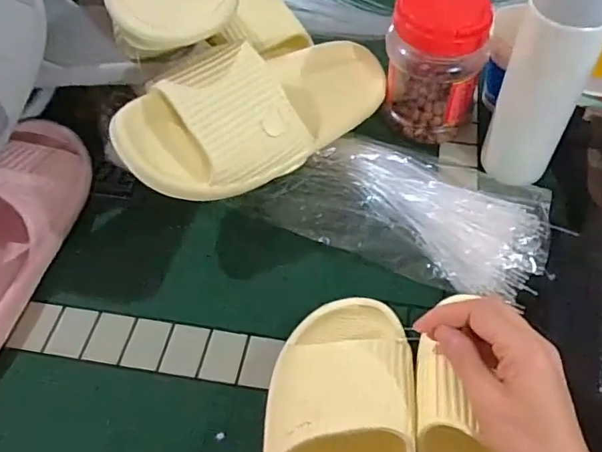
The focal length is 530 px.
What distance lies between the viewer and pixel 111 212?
0.528 meters

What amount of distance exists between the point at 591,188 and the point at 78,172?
0.504 metres

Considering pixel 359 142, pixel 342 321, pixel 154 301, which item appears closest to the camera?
pixel 342 321

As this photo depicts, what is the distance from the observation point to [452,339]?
345 mm

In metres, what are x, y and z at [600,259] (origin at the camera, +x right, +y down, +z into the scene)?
(0.267, 0.029, 0.452)

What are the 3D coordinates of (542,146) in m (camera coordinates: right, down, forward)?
(0.213, -0.070, 0.447)

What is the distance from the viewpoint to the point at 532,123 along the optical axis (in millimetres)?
420

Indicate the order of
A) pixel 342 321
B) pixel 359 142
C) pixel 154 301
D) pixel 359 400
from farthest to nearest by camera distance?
pixel 359 142, pixel 154 301, pixel 342 321, pixel 359 400

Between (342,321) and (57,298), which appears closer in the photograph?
(342,321)

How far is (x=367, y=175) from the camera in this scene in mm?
504

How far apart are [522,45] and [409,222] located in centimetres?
17.5

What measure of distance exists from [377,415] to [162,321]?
0.198 m

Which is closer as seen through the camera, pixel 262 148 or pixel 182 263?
pixel 262 148

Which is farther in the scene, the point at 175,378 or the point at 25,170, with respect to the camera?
the point at 25,170

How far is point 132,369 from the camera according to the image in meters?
0.438

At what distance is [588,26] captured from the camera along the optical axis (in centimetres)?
35.5

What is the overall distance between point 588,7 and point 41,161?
46.0 centimetres

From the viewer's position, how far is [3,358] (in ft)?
1.470

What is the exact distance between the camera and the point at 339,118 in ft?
1.656

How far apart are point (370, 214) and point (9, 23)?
327 mm

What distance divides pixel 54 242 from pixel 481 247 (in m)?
0.365

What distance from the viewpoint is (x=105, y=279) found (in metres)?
0.483

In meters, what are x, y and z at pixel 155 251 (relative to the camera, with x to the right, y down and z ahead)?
(-0.127, 0.021, 0.491)
